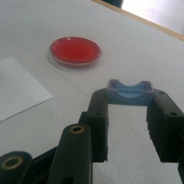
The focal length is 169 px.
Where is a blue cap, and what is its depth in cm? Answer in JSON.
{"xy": [130, 92], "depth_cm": 8.4}
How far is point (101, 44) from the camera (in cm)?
31.5
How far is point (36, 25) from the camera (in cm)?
33.0
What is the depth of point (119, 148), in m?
0.165
